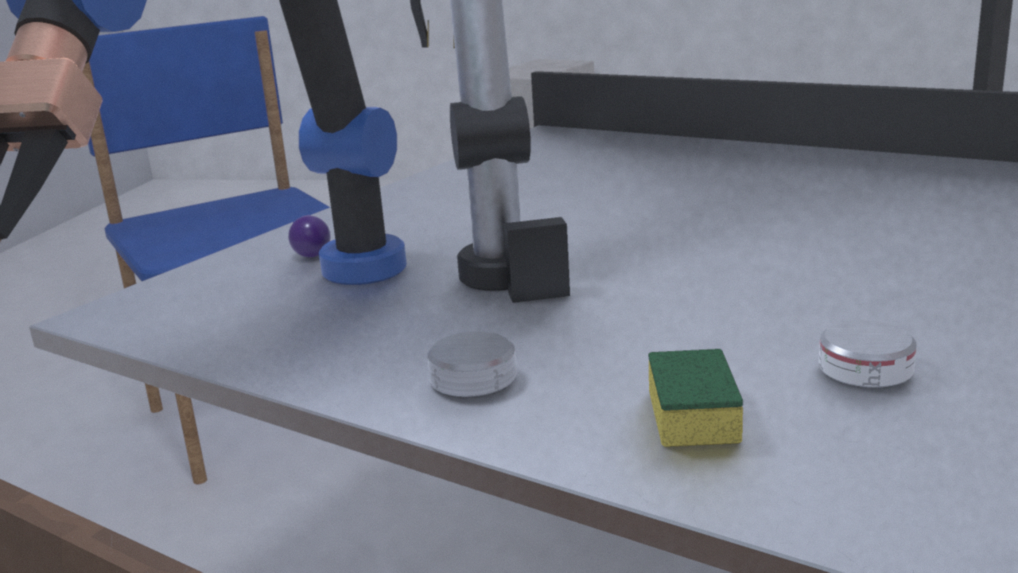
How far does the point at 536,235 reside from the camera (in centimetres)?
113.7

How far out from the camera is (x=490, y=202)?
118.0 cm

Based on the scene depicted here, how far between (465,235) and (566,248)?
0.956ft

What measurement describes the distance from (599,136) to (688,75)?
193.2 centimetres

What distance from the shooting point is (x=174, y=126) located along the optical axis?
218.3cm

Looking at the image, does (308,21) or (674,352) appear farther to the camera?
(308,21)

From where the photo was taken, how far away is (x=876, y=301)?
3.604 feet

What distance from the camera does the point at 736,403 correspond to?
0.823 m

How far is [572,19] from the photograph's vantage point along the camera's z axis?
12.310 feet

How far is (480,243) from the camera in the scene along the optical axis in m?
1.205

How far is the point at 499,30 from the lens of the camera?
1.145m

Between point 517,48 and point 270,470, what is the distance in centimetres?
226.4

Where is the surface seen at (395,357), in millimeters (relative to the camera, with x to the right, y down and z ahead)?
(-118, 74, 1042)

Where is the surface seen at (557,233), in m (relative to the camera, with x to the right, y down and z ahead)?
(0.055, -0.060, 1.140)

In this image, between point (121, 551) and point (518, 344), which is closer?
point (121, 551)

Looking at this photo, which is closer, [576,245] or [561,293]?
[561,293]

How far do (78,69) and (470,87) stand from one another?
1.467 ft
